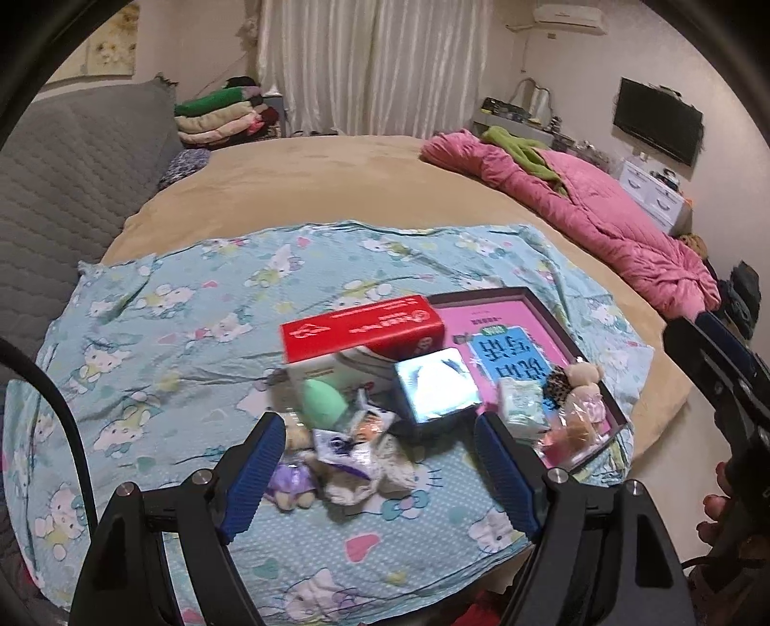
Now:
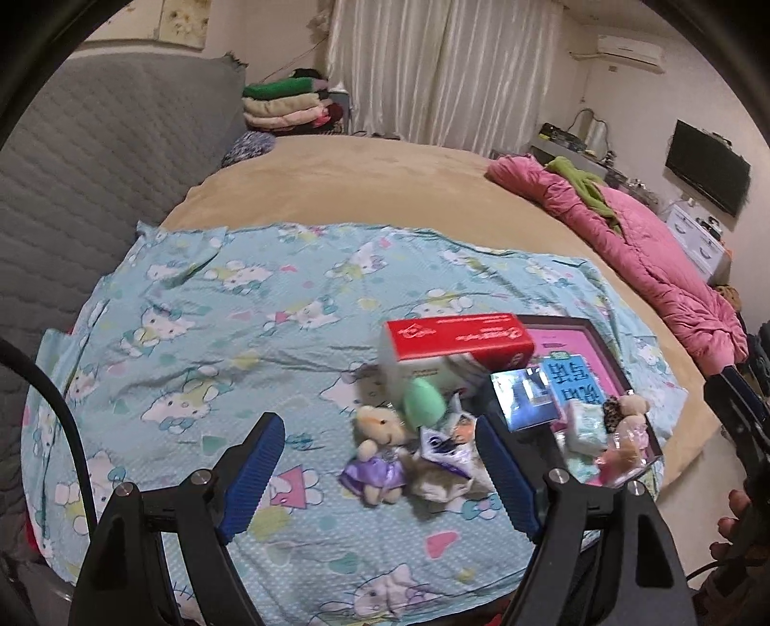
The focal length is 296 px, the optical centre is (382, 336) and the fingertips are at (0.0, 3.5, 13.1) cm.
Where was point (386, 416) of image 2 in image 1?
[287, 421]
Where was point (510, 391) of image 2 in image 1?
[417, 380]
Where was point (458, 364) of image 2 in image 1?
[353, 359]
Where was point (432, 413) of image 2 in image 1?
[329, 414]
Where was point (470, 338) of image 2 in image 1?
[368, 329]
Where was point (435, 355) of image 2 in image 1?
[326, 352]
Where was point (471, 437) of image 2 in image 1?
[376, 435]
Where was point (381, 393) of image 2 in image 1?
[291, 397]
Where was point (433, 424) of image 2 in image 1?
[330, 425]
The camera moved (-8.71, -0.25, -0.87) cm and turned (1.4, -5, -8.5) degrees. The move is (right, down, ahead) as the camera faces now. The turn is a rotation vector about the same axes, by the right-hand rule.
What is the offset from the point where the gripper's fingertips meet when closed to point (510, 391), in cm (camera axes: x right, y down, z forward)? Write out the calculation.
In image 1: (417, 380)
Lens distortion: too large to triangulate
Depth ≈ 30.1 cm
Right of the camera ≈ 14.2 cm
Down from the camera ≈ 6.0 cm
Offset = (right, down, depth) - fingertips = (14.2, 6.0, 30.1) - (0.0, 3.5, 13.1) = (14.2, 2.5, 17.0) cm
Between the fingers? no
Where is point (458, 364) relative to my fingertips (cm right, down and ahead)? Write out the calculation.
In image 1: (353, 359)
Lens distortion: small
With the camera's turn undone = (353, 359) rotated by (-1.4, 5, 8.5) degrees = (375, 364)
Disparity in x = 375 - 458 = -83 px
Pixels from centre = 375 - 382 = -7 px
Depth = (focal length · move right - pixels from centre · move ahead) / disparity = (296 · (-8.71) - (-7) · (-0.87)) / (-83) = (-2578.16 - 6.09) / (-83) = -2584.25 / (-83) = 31.1 cm
Right of the camera ≈ 8.2 cm
Down from the camera ≈ 3.0 cm
Offset = (right, down, depth) - fingertips = (8.2, 3.0, 31.1) - (0.0, 3.5, 13.1) = (8.2, -0.5, 18.0) cm
Between the fingers? no
